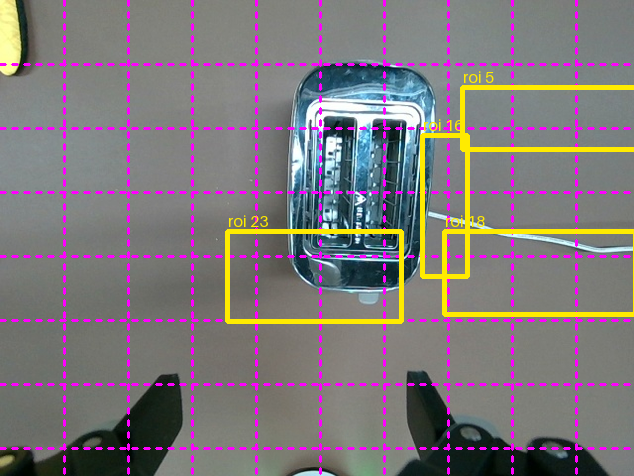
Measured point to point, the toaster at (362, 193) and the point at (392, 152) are 8.4 cm apart.
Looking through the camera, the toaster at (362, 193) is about 41.7 cm away.
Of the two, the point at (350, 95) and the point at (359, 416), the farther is the point at (359, 416).
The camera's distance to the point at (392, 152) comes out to 46.4 cm.
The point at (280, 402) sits 66.2 cm from the camera.
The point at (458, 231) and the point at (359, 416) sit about 36.2 cm from each other.
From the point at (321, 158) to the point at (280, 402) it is 45.2 cm.
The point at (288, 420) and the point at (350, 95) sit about 54.9 cm from each other.
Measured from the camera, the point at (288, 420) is 66.9 cm away.
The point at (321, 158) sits 40.8 cm from the camera.
